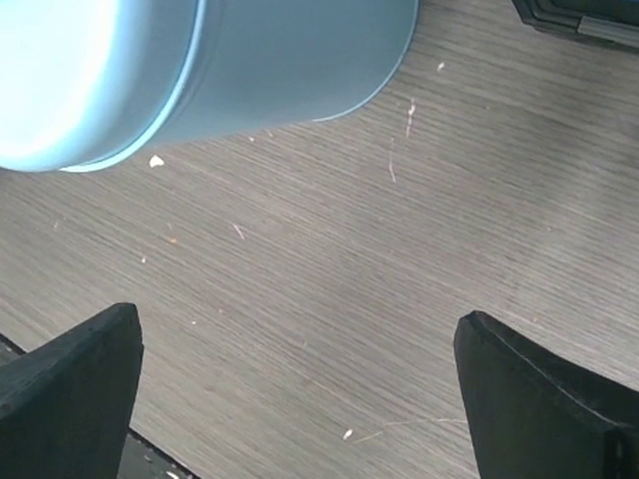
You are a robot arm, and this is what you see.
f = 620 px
from the fingertips to the blue lid, what's the x, y, z offset in cm? axes are x right, y up, z forward.
Answer: (-5.7, 6.1, -1.0)
